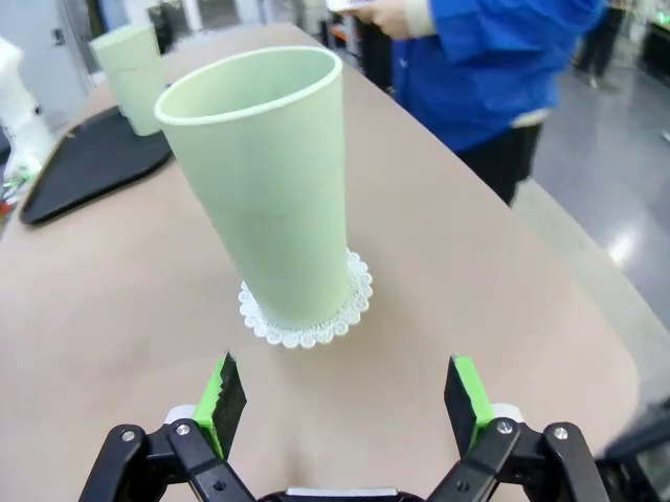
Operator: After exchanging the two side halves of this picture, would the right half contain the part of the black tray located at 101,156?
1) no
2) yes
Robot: 2
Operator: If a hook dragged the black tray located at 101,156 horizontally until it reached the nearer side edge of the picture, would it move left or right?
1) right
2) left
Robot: 2
